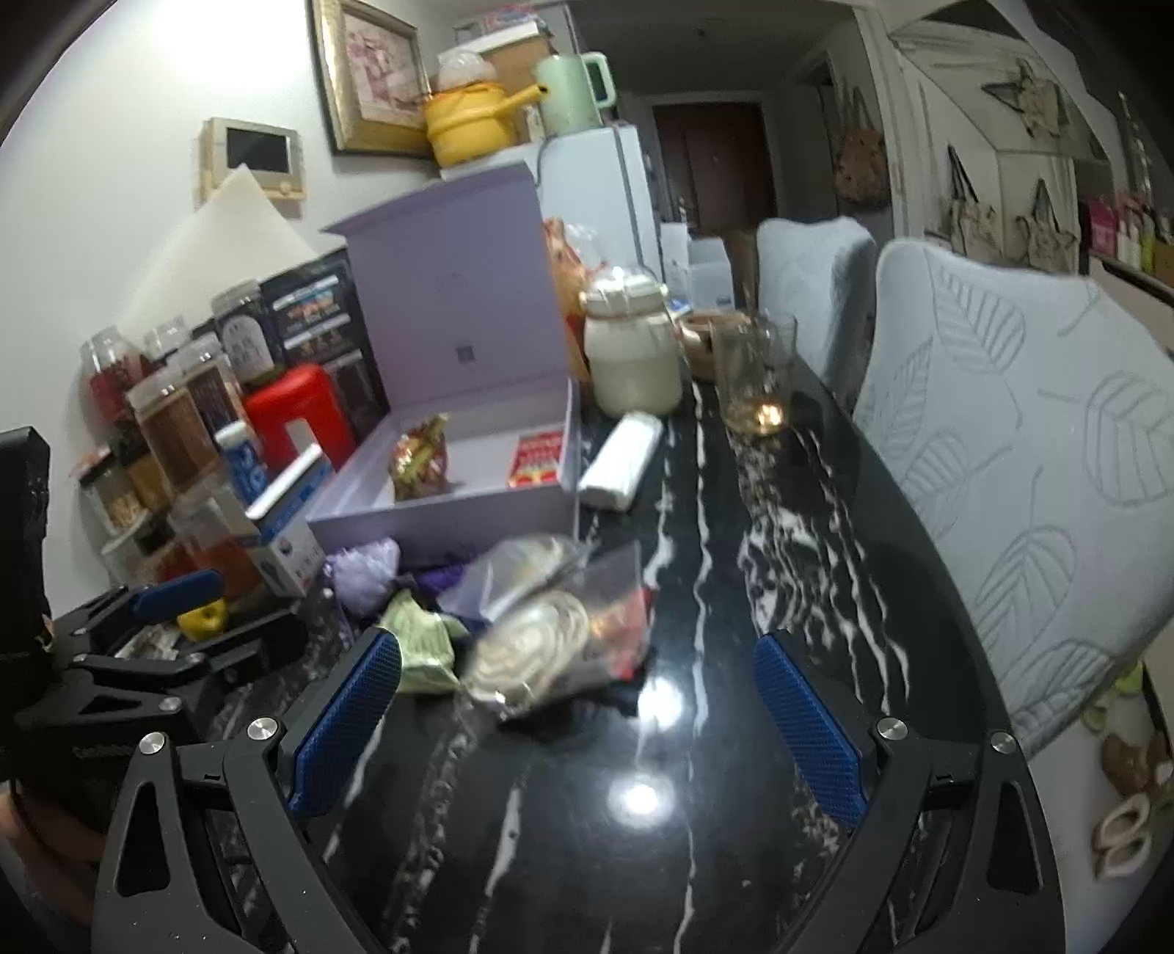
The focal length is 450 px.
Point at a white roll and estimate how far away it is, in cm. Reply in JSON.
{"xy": [621, 459], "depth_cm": 38.3}
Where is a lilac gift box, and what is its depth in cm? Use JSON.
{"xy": [470, 518], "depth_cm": 32.0}
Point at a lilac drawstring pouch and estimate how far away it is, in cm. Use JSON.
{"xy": [365, 574], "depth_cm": 29.9}
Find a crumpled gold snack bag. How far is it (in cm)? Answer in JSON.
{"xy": [420, 464], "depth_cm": 37.9}
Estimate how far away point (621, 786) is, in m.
0.182
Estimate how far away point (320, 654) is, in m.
0.281
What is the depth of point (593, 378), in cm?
47.2
